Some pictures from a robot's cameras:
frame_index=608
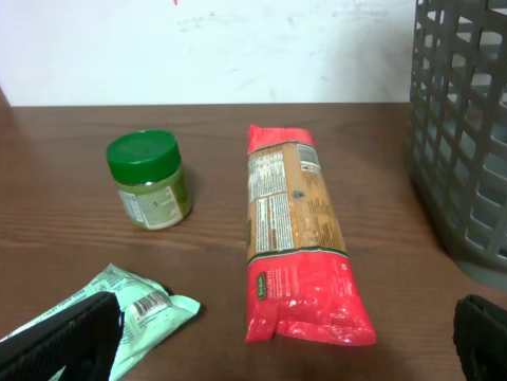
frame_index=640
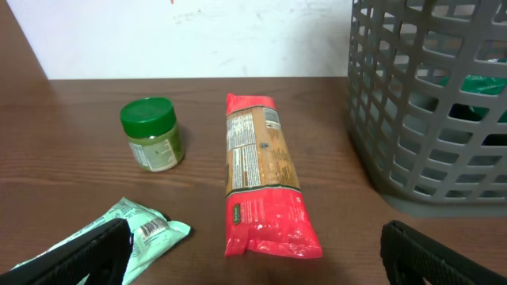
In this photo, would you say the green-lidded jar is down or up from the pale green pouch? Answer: up
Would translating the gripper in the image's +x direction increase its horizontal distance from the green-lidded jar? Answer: yes
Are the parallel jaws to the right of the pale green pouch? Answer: yes
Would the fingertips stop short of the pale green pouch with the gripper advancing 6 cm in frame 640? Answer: yes
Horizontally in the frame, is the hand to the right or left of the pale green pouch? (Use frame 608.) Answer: right
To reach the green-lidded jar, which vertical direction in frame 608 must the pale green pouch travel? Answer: up
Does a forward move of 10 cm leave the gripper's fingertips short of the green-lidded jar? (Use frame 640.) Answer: yes
